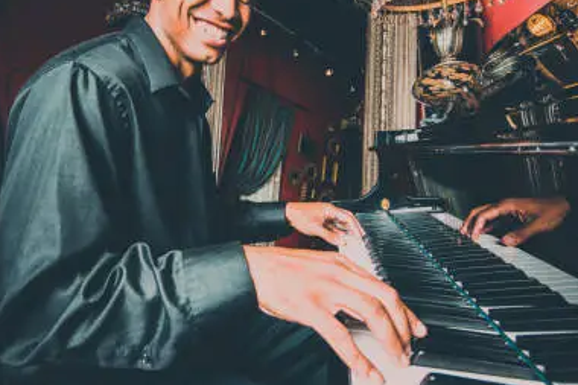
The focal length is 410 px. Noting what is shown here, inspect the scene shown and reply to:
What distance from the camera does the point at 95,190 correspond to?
0.78 m

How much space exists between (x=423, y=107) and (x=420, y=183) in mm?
1396

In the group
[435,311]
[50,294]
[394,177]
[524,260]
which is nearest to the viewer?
[50,294]

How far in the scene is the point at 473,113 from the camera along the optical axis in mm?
2130

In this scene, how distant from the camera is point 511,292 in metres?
1.12

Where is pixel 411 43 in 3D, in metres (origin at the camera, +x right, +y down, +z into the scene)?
(1.03, -1.29, 3.59)

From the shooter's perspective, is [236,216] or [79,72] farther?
[236,216]

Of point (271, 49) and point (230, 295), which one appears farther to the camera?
point (271, 49)

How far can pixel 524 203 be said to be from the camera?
55.6 inches

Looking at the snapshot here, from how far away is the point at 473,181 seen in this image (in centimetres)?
184

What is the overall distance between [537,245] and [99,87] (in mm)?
1374

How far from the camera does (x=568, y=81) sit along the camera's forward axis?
5.13ft

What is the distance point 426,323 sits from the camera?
0.97 metres

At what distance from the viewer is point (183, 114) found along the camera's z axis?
4.38 ft

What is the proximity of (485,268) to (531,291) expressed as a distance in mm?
189

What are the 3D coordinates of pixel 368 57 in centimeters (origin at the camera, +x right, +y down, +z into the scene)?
(73, -128, 391)

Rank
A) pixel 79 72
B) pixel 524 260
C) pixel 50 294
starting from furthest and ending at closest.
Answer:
pixel 524 260 → pixel 79 72 → pixel 50 294

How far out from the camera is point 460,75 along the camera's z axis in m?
2.41

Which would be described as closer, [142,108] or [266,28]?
[142,108]

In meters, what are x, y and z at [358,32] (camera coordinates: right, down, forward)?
(1.54, -3.66, 9.37)

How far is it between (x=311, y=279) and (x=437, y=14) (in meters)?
3.25

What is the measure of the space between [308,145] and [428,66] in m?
6.80

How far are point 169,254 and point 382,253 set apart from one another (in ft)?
2.99
